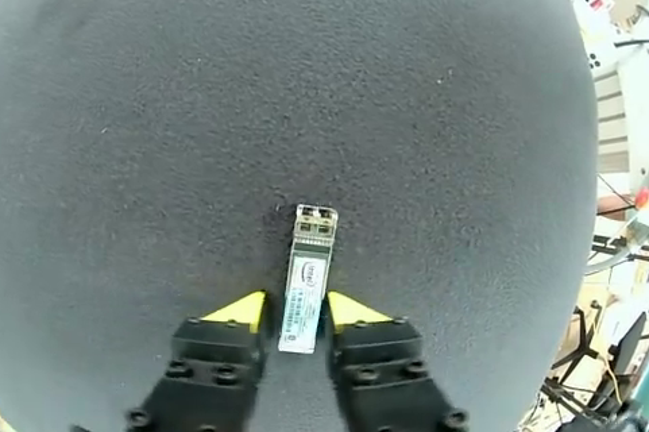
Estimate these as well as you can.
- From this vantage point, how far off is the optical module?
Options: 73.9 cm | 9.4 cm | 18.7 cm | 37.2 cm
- 9.4 cm
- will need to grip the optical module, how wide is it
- 1.4 cm
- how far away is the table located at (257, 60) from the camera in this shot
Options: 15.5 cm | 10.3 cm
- 10.3 cm
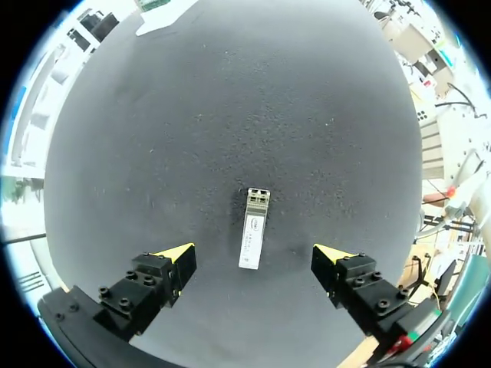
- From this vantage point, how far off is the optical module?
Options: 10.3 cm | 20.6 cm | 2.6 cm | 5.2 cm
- 10.3 cm
